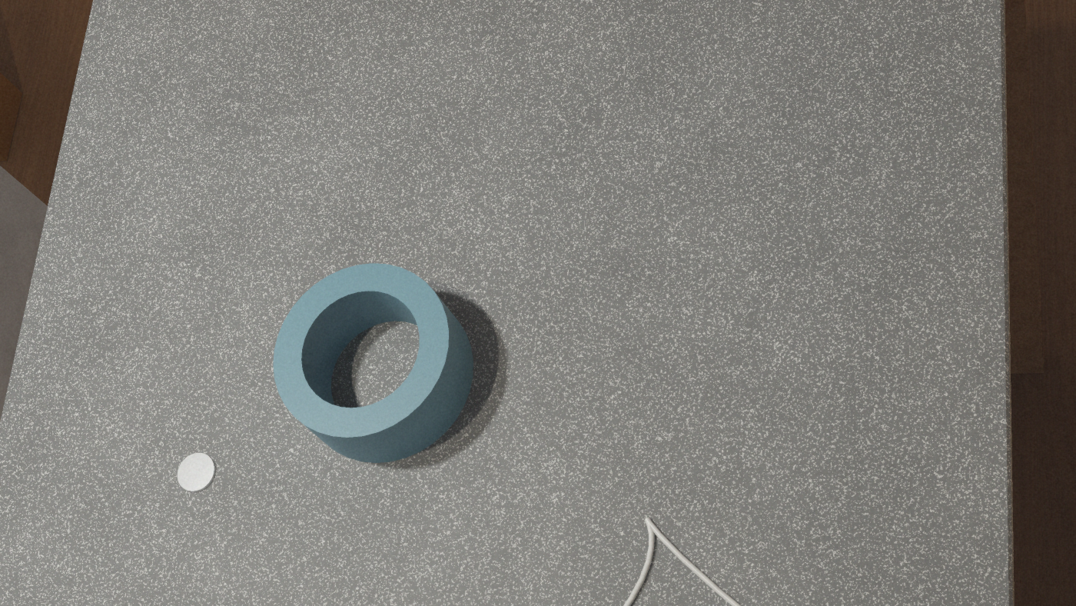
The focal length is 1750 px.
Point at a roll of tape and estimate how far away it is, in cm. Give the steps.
Position in the image: (340, 324)
Edge pixels: (308, 290), (438, 438)
Apparent size = √((438 - 308)² + (438 - 290)²) = 197 px
Real size ≈ 12.3 cm
Distance = focal length · real size / apparent size = 1750 · 12.3 / 197 = 109.3 cm
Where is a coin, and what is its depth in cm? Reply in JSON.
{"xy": [196, 472], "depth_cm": 110.5}
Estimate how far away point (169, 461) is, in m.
1.117
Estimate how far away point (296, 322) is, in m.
1.075
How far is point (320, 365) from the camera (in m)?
1.092
